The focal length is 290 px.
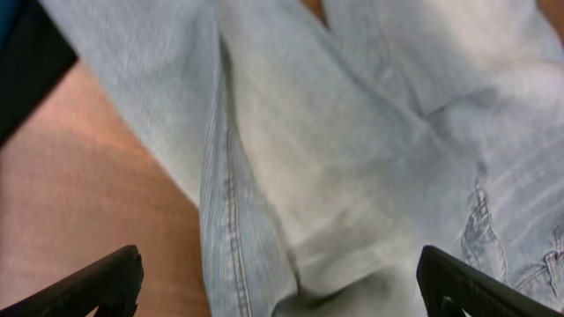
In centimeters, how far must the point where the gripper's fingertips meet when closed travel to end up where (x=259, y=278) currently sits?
12.0

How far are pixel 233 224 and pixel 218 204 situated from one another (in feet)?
0.057

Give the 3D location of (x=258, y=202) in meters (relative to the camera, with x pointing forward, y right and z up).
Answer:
(0.204, -0.017, -0.030)

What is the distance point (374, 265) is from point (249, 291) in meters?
0.107

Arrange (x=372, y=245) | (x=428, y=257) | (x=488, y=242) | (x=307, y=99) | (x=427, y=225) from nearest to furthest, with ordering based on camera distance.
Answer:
1. (x=428, y=257)
2. (x=307, y=99)
3. (x=372, y=245)
4. (x=427, y=225)
5. (x=488, y=242)

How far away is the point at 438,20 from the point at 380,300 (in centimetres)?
25.0

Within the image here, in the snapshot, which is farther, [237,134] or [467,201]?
[467,201]

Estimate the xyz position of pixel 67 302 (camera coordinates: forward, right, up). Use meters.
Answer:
(0.063, -0.048, -0.032)

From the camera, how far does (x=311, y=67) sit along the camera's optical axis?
0.702 feet

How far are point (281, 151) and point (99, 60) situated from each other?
127mm

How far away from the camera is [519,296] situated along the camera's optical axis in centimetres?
6.3

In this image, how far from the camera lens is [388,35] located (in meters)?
0.236

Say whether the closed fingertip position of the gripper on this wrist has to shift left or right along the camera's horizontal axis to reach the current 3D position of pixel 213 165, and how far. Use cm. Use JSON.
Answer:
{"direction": "left", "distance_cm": 4.5}

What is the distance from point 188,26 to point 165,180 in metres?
0.100

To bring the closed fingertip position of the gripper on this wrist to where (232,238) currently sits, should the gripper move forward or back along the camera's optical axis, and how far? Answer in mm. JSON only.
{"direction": "forward", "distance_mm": 100}

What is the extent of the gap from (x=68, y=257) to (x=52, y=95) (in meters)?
0.095

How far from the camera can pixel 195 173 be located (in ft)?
0.622

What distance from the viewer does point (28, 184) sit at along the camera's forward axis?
0.160 meters

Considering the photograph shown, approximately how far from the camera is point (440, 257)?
0.276 ft

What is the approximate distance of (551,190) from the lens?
0.311 m

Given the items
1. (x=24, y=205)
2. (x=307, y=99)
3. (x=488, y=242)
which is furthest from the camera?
(x=488, y=242)

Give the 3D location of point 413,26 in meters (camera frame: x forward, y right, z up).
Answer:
(0.244, 0.113, 0.114)

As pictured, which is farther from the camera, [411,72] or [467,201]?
[467,201]

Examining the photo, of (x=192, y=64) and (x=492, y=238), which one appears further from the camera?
(x=492, y=238)

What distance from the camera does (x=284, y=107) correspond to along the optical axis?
0.683 ft

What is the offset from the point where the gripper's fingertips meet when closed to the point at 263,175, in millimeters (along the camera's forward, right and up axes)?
(110, -12, 22)

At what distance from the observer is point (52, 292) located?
2.48 inches
